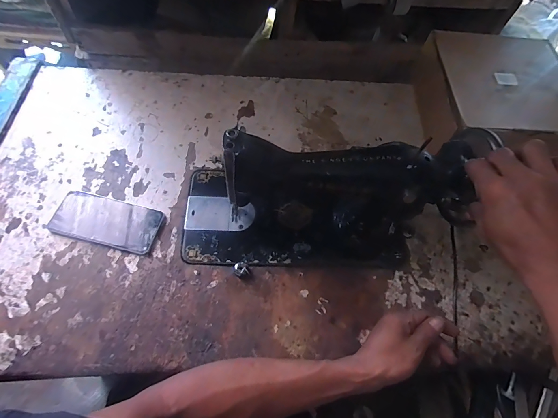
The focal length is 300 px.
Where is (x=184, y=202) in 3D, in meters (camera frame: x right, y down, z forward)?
(-0.162, -0.011, 0.523)

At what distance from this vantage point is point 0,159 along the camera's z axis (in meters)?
0.529

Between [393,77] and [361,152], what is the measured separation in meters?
0.555

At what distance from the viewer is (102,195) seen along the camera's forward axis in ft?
1.708

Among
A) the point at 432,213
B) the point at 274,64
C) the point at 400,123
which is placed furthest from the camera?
the point at 274,64

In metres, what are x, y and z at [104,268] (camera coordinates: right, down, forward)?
(-0.266, 0.092, 0.465)

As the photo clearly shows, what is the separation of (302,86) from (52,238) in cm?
55.1

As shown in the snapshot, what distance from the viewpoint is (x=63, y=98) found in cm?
60.7

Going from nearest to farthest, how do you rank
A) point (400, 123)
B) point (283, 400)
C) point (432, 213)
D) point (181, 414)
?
point (181, 414)
point (283, 400)
point (432, 213)
point (400, 123)

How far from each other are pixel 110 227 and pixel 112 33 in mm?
472

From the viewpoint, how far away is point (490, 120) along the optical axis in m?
0.525

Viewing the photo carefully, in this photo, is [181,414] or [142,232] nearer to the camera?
[181,414]

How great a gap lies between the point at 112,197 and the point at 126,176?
0.045 meters

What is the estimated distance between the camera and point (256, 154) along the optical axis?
368mm

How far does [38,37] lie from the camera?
4.734 feet

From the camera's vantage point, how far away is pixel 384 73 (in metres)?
0.803

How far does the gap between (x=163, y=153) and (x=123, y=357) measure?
33.9 centimetres

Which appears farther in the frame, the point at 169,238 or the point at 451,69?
the point at 451,69

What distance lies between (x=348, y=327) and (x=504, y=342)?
0.240m

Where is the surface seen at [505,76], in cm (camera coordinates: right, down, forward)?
(43.4, -25.4, 58.3)

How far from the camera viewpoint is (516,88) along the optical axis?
1.882 ft

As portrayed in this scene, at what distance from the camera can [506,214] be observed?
0.280 metres
